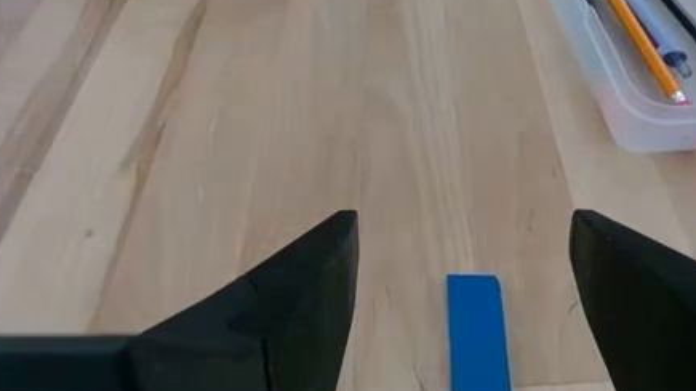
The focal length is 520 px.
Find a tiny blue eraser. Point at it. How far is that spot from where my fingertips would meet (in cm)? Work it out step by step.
Where the fingertips would meet: at (463, 229), depth ≈ 10.9 cm
Tiny blue eraser: at (477, 340), depth ≈ 18.5 cm
Forward = object depth - fingertip depth = 18.5 - 10.9 = 7.6 cm
Right of the fingertips ≈ 1.2 cm
Down from the fingertips ≈ 5.3 cm
Total distance = √(forward² + right² + down²) = √(7.6² + 1.2² + 5.3²) = 9.3 cm
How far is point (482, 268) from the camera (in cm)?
20.8
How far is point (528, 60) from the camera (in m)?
0.290
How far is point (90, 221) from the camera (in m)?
0.209
